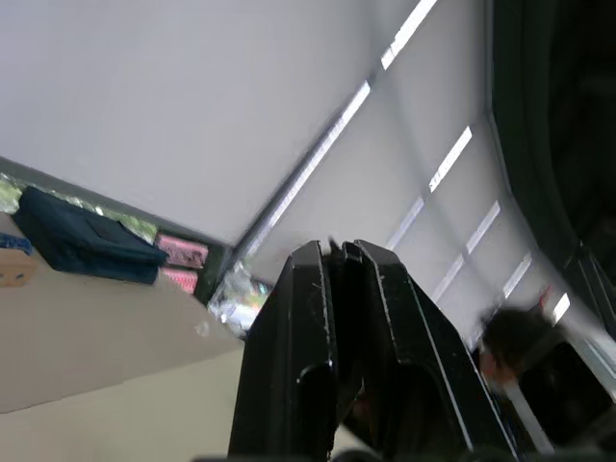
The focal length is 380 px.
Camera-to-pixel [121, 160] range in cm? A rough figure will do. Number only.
82
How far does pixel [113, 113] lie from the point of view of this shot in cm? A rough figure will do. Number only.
75
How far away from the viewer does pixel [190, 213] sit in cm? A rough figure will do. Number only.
105
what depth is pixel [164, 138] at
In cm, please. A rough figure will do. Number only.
87
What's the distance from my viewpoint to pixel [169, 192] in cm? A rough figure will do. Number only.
96
